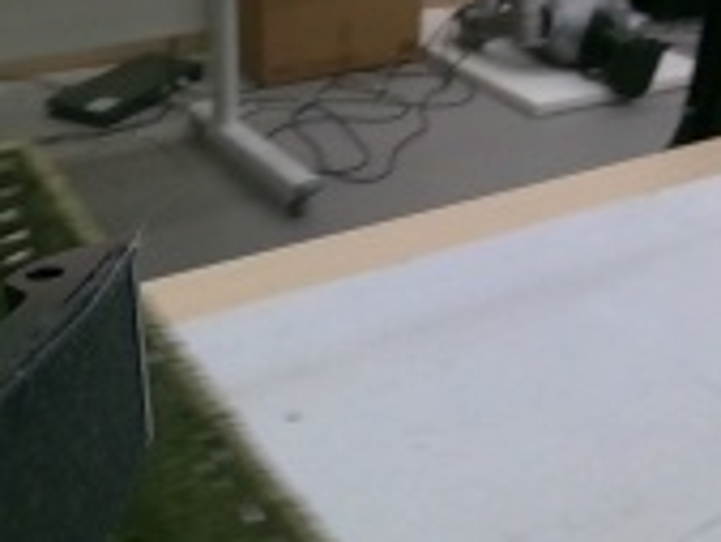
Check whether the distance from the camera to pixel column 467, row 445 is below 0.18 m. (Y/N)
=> N
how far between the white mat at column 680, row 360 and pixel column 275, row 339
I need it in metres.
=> 0.206 m
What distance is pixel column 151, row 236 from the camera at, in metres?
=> 1.825 m
